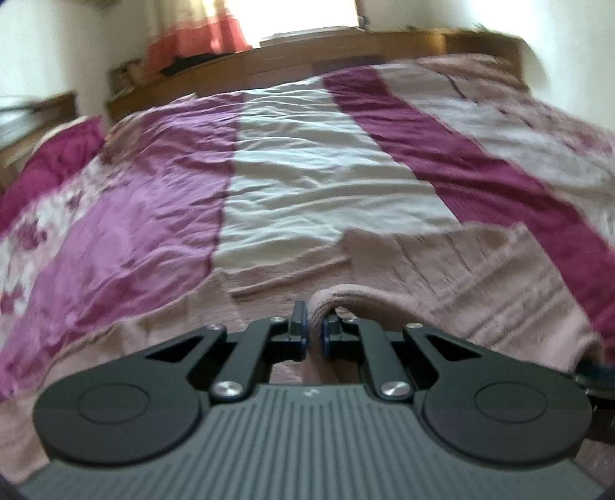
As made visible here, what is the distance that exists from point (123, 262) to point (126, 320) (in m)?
0.143

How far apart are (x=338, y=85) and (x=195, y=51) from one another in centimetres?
175.5

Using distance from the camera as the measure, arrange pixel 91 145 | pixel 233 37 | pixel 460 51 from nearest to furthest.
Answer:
pixel 91 145, pixel 460 51, pixel 233 37

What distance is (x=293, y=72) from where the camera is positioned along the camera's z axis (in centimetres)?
198.1

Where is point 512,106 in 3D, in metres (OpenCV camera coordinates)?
(0.571, -0.366, 0.603)

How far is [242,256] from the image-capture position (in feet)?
1.029

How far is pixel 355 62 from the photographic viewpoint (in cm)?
201.7

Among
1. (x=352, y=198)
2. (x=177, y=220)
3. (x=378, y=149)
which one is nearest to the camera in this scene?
(x=352, y=198)

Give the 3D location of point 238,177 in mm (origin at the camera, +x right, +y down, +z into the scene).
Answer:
(-135, -106, 502)

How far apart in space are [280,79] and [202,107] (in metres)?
1.304

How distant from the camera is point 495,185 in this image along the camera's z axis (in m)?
0.324

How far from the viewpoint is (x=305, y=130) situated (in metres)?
0.614

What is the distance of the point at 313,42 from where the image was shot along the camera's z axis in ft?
6.253

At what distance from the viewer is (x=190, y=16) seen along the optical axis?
5.581 ft

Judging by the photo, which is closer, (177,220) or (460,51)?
(177,220)

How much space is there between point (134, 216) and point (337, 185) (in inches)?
15.11

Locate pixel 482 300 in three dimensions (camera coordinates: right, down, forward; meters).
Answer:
(0.142, 0.055, 0.204)

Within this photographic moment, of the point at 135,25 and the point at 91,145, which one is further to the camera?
the point at 135,25

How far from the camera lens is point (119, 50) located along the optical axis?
5.772 ft

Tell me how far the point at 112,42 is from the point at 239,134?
97.67 inches

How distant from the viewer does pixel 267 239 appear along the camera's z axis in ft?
1.065

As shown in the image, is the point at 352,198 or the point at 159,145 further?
the point at 159,145

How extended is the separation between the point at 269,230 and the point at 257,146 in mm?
336
